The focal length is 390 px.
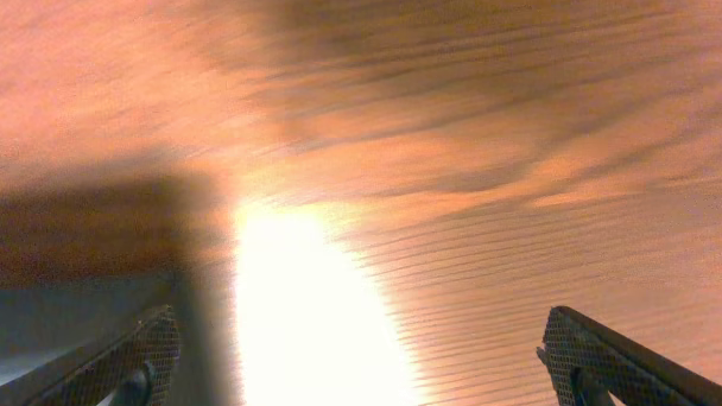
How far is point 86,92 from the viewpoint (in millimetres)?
180

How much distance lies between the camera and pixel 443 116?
0.195 m

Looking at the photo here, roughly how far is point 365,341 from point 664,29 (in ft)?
0.740

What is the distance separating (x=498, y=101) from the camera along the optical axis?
0.196m

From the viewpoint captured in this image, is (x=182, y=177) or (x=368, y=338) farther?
(x=368, y=338)

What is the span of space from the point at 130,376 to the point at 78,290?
0.151m

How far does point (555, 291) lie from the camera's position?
0.705 ft

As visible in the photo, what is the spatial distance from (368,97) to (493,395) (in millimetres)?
181

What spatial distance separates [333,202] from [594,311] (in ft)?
0.526

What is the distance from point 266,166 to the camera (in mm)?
192

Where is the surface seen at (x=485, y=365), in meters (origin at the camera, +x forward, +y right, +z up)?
(0.219, 0.070, -0.092)

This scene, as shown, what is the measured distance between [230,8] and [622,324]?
0.270 metres

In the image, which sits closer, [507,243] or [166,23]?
[166,23]

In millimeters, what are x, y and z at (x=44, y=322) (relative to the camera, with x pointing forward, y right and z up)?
(195, -162, -61)

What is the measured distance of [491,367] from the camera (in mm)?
219

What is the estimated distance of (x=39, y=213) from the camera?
0.187m

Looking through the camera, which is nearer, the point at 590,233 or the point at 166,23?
the point at 166,23

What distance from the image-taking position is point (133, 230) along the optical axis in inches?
7.56

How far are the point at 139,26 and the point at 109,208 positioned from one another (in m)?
0.089

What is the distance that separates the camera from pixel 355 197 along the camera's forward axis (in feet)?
0.650

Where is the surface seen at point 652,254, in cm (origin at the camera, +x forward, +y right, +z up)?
(21.6, 16.3, -2.9)
